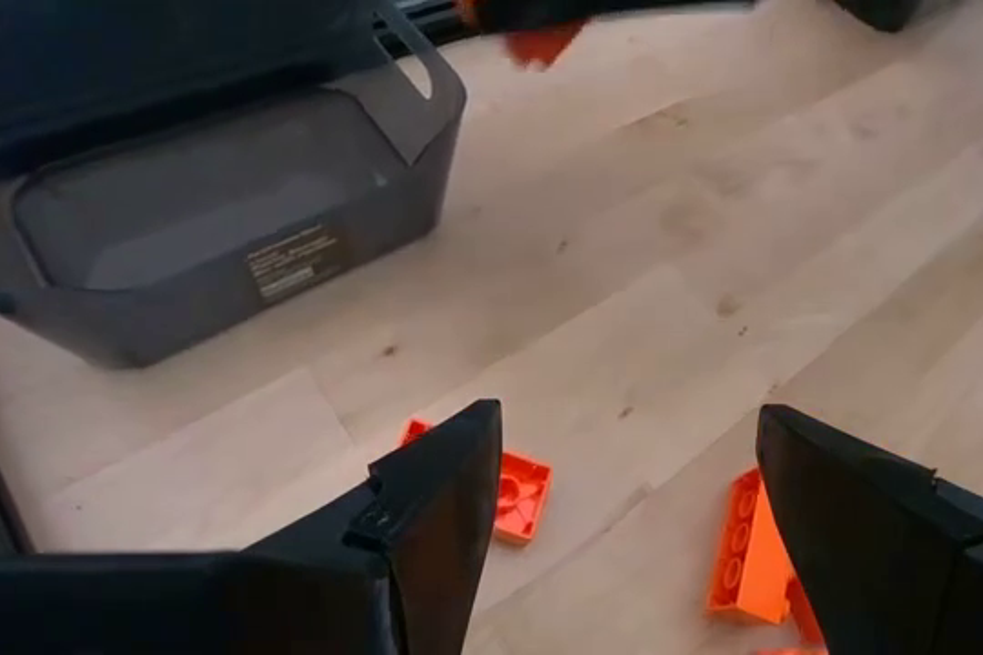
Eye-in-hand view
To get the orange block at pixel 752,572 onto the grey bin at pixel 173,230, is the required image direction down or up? up
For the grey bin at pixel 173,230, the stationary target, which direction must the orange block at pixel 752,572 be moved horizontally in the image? left
